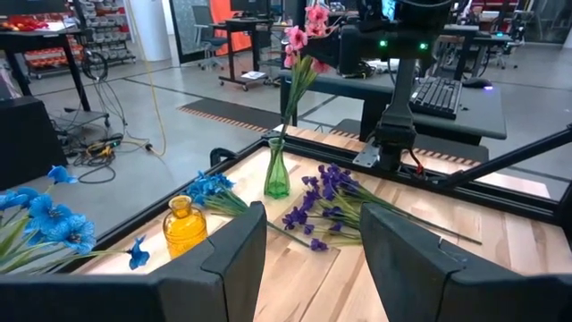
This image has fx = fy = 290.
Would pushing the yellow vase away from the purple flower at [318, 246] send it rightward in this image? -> no
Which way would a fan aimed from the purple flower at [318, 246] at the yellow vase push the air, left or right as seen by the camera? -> left
